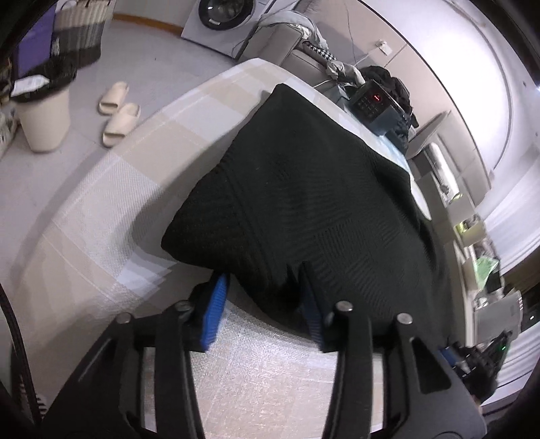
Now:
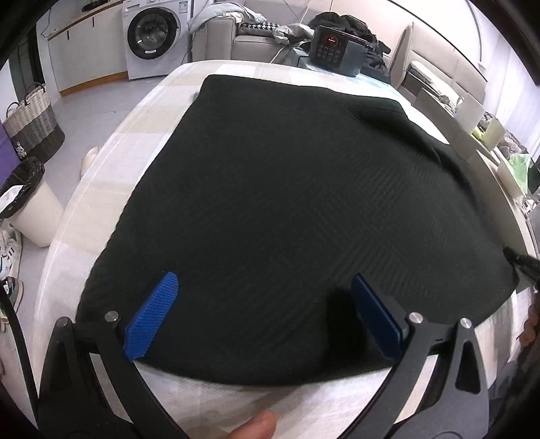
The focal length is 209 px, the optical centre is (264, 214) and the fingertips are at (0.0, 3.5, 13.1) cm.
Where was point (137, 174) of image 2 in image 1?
[212, 134]
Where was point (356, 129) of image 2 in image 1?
[372, 180]
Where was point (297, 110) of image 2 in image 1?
[339, 146]
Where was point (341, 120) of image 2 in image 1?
[365, 169]
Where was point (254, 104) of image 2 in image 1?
[311, 127]
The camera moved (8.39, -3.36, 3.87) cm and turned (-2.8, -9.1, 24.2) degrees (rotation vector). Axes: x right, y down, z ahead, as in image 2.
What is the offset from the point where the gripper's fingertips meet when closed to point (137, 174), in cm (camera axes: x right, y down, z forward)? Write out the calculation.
Match in image 1: (212, 134)
Lens distortion: too large to triangulate
Estimated depth ≈ 19.4 cm
Right of the camera ≈ -13.8 cm
Down from the camera ≈ -4.4 cm
From the fingertips = (right, down, depth) - fingertips = (-13.8, -4.4, 19.4) - (0.0, 3.5, 13.1) = (-13.8, -7.9, 6.3) cm
Between the fingers? no
